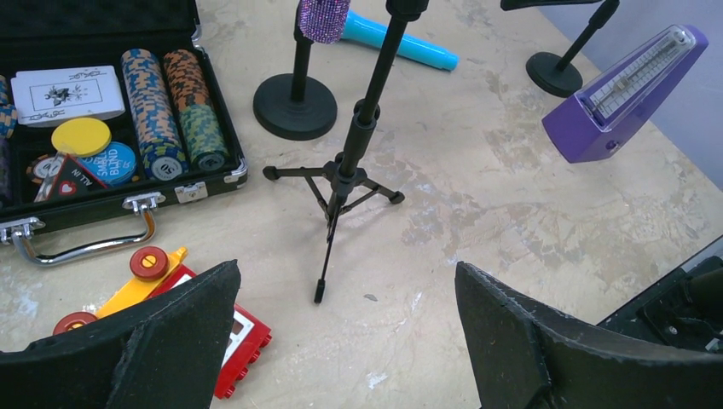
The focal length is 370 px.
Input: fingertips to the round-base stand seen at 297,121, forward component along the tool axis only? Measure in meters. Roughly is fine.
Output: 0.31 m along the approach axis.
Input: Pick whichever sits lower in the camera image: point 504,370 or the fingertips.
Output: In the camera image, point 504,370 appears lower than the fingertips.
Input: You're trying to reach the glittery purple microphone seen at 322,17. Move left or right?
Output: The glittery purple microphone seen at 322,17? left.
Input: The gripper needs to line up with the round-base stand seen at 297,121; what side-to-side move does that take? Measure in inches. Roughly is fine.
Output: Should be 3 in left.
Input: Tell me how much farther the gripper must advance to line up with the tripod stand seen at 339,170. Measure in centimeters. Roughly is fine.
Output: Around 16 cm to go.
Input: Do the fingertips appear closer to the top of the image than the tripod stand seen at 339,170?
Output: No.
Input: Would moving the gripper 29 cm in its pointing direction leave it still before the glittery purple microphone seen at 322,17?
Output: No.
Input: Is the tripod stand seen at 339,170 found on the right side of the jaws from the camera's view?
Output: No.
